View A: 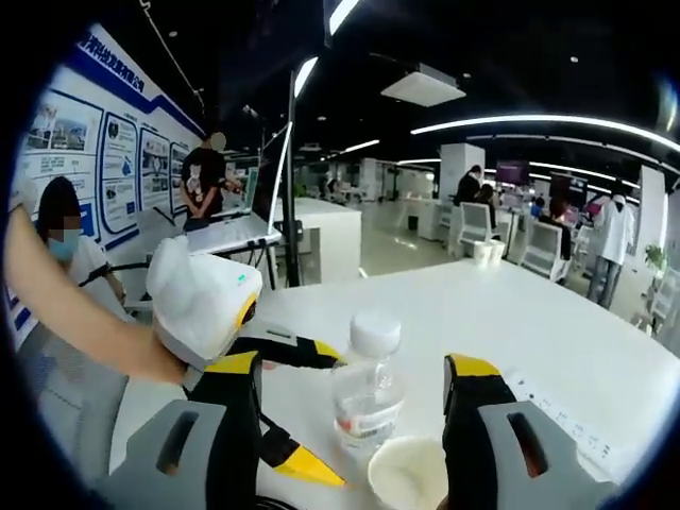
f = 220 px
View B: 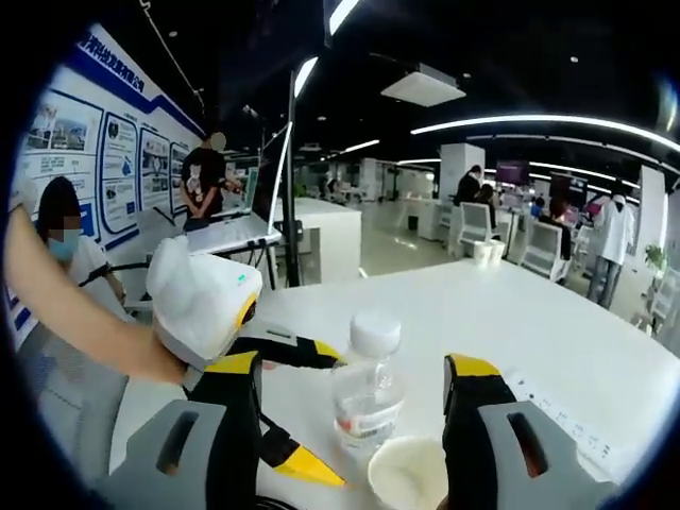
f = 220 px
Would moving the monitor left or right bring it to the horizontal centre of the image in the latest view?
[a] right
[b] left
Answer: [b]
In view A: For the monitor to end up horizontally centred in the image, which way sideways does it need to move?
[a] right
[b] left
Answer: [b]
